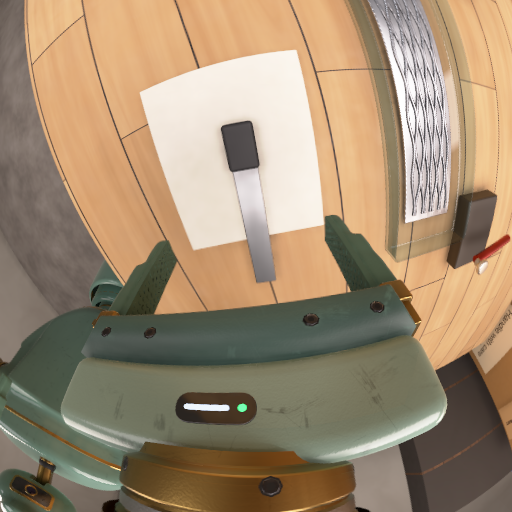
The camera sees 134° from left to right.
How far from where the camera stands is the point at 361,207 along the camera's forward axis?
0.264m

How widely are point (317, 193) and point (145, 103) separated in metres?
0.232

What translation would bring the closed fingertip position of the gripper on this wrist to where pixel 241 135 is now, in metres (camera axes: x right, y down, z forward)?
(-0.008, -0.115, 0.054)

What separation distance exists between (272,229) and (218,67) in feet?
0.679

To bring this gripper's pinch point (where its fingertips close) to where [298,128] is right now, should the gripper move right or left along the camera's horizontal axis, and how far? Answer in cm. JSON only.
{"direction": "right", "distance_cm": 5.3}

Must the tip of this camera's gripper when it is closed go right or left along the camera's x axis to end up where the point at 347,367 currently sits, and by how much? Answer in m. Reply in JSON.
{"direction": "right", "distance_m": 0.028}

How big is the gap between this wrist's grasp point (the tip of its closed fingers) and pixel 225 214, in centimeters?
12.5

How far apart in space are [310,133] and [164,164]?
0.561 feet

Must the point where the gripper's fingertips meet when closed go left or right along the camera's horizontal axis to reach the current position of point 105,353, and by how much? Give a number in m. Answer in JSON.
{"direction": "left", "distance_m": 0.043}

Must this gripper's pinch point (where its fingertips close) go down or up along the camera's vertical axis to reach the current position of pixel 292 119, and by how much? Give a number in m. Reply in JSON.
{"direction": "up", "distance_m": 0.136}

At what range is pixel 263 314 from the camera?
0.063 metres

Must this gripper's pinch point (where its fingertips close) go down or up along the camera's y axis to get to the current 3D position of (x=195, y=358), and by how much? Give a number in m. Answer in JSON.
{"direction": "down", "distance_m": 0.039}

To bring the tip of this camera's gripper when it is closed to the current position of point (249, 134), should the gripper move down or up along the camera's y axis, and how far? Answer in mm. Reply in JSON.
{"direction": "up", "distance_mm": 116}

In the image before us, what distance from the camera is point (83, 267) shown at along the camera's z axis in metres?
1.232

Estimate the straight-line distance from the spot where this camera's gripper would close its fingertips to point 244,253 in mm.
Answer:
151

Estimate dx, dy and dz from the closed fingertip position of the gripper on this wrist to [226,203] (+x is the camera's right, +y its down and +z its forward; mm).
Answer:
(-29, -52, 106)

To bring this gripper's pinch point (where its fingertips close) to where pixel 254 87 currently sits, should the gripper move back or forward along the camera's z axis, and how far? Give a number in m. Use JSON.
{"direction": "forward", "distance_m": 0.032}

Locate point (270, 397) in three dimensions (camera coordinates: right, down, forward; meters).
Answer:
(0.003, 0.031, 0.041)

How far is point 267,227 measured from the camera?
274 mm

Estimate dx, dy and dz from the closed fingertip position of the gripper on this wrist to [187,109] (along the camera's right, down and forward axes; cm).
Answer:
(-6.8, -14.8, 4.2)
